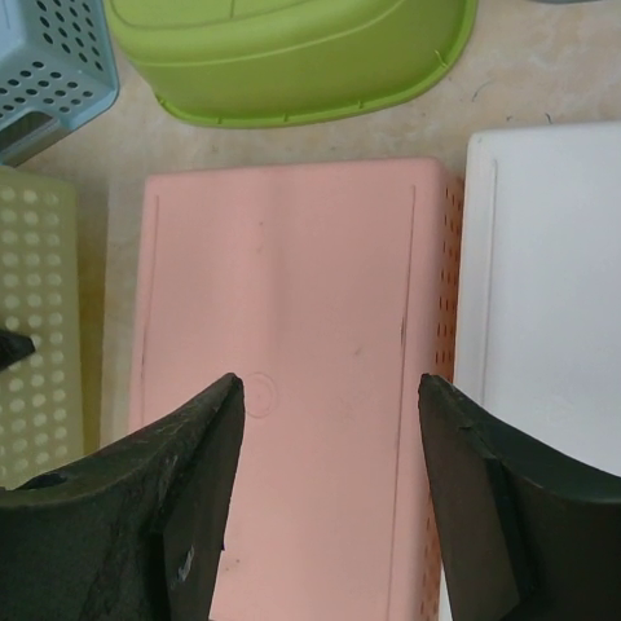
left or right from the jaws to the pink container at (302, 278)	left
the blue basket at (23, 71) left-right offset from the gripper axis	253 millimeters left
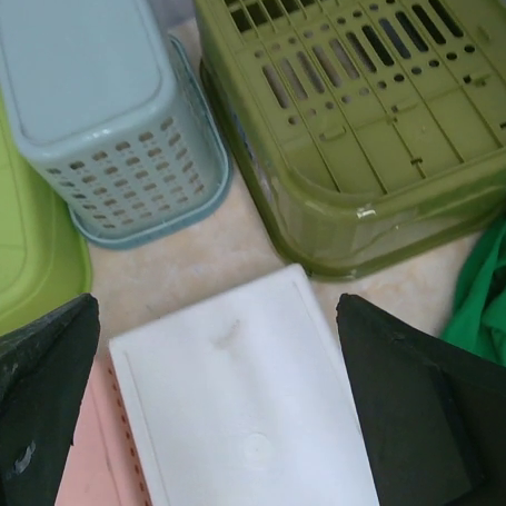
left or right from the jaws to the pink container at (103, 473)	left
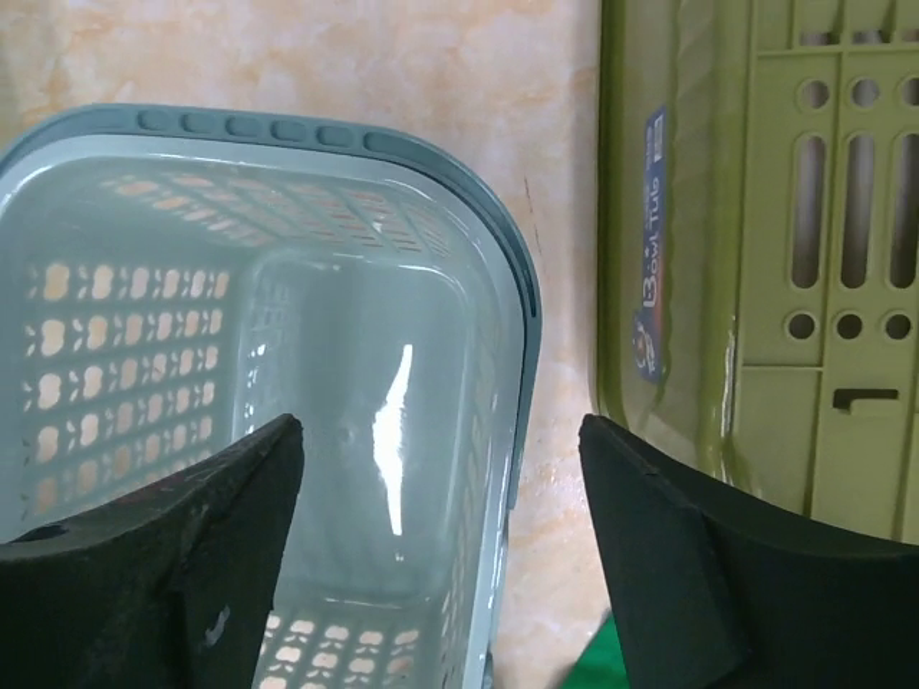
left or right from the jaws to the teal basket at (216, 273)	left
